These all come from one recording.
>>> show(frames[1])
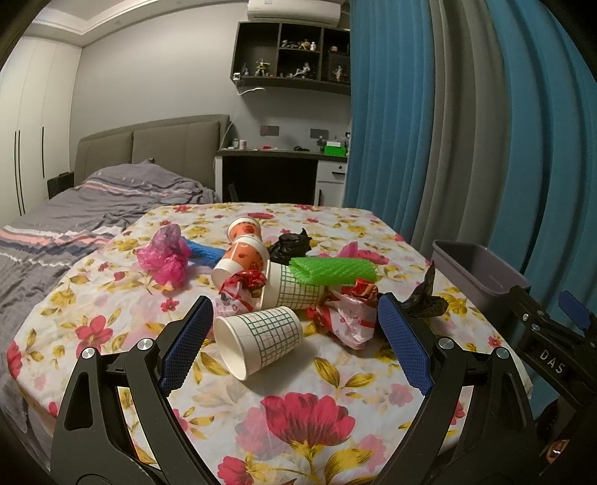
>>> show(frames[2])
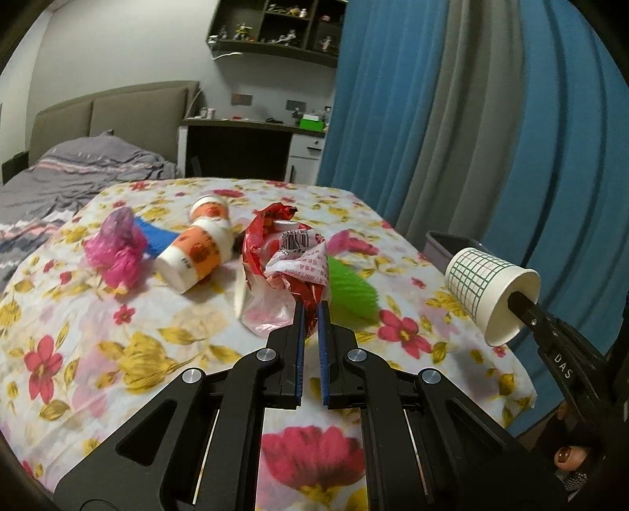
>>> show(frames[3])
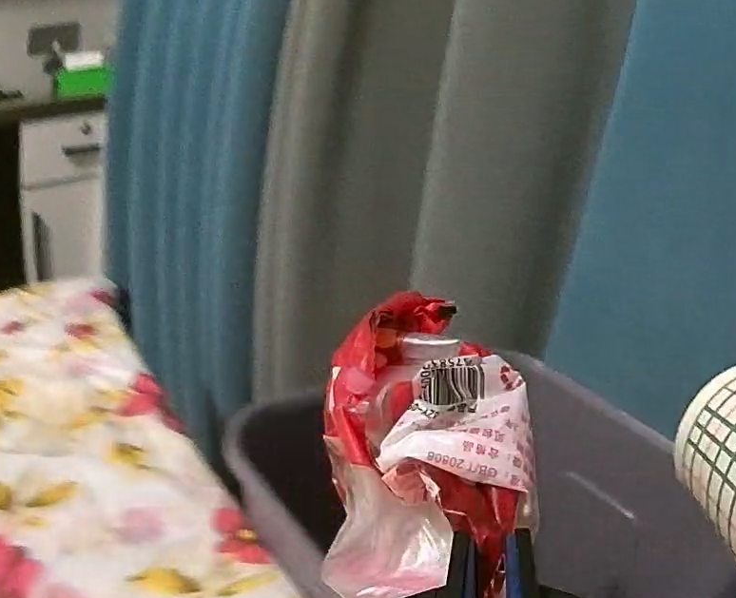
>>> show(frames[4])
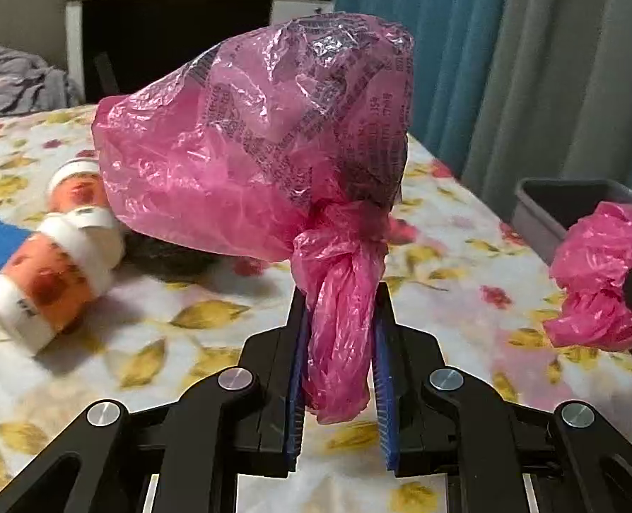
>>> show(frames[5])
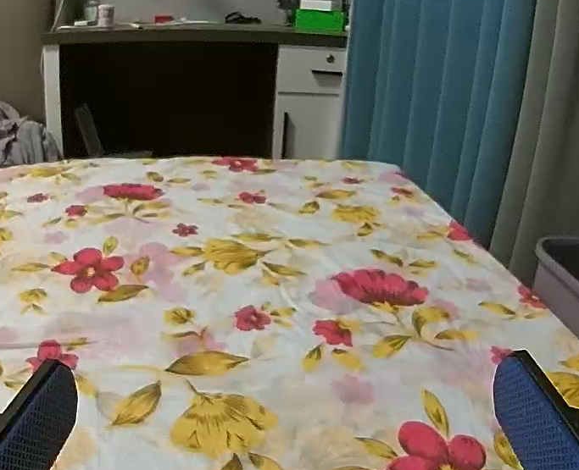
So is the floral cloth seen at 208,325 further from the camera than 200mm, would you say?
Yes
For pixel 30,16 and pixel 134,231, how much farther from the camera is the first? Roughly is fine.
984mm
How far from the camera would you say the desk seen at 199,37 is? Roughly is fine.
1424mm
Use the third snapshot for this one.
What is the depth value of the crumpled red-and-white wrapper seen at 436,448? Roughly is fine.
127mm
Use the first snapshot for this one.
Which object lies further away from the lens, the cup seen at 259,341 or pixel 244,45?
Pixel 244,45
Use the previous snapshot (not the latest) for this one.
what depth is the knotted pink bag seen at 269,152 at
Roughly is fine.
102mm
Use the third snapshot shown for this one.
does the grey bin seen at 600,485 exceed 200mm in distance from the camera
Yes
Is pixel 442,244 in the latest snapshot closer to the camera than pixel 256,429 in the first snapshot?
No
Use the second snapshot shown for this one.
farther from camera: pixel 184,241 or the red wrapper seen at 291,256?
Pixel 184,241
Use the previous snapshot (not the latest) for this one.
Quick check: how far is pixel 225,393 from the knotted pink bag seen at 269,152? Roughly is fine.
57mm
